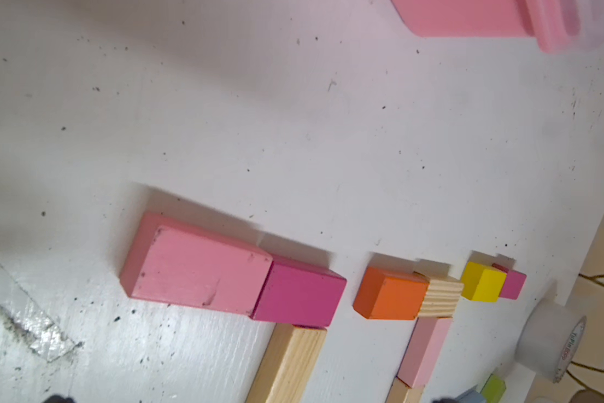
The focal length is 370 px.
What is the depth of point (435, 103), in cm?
23.5
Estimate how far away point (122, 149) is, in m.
0.132
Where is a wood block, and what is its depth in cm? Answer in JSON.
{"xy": [294, 347], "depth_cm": 19.7}
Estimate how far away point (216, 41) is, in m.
0.140
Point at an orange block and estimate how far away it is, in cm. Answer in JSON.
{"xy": [392, 292], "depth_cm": 24.0}
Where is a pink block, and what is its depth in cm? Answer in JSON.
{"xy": [192, 267], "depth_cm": 14.5}
